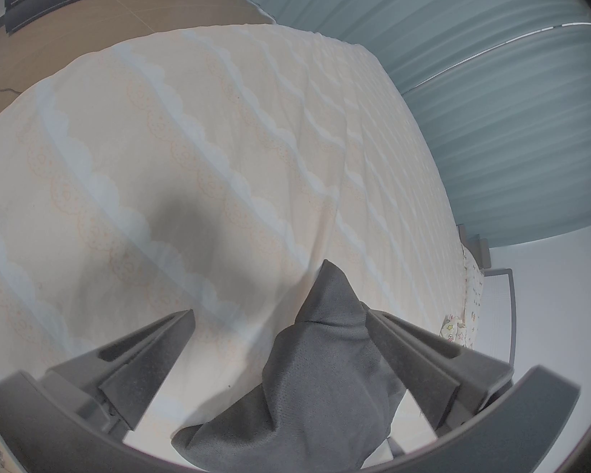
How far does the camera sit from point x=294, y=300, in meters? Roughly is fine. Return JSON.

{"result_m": 0.15}

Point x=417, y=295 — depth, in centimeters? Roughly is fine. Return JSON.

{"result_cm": 35}

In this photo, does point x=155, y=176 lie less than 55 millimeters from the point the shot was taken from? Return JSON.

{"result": false}

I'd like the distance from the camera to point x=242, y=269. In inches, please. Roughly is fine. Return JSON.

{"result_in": 5}

